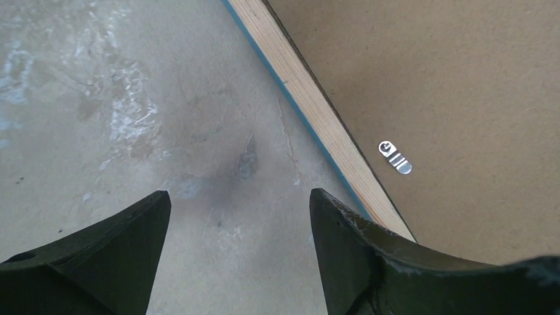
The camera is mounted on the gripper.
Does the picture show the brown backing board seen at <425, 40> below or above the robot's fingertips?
Above

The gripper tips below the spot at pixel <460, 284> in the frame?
No

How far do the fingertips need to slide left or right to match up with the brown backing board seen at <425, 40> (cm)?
Right by 10.4 centimetres

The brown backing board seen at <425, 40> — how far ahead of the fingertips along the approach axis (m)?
Approx. 0.081 metres

